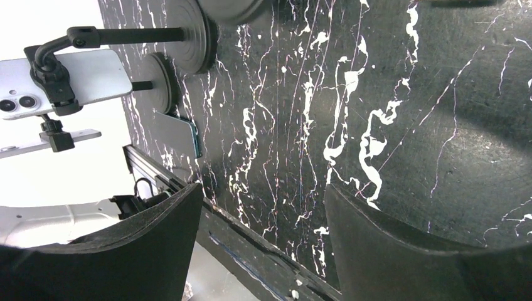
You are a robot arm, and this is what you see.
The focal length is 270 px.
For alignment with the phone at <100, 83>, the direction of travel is left.
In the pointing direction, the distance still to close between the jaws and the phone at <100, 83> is 0.216 meters.
